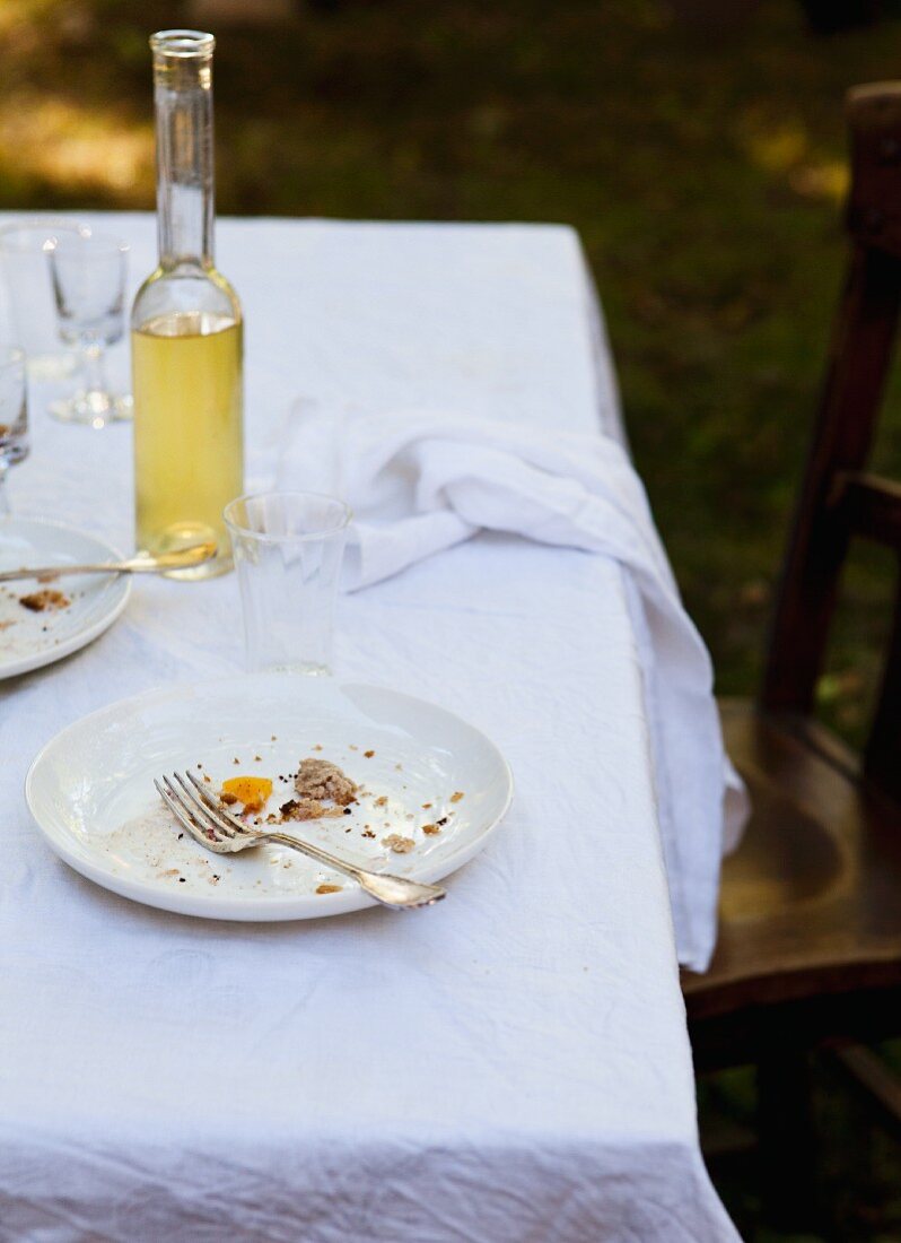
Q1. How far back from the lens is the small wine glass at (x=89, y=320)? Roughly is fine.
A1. 1.58 metres

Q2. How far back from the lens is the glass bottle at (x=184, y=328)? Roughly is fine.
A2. 1.31 metres

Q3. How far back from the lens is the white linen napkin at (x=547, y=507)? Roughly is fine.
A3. 1.39 metres

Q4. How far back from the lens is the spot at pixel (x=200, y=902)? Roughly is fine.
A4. 1.02 metres

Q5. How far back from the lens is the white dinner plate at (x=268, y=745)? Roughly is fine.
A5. 1.16 metres

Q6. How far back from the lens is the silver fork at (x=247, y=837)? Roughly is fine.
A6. 1.06 metres

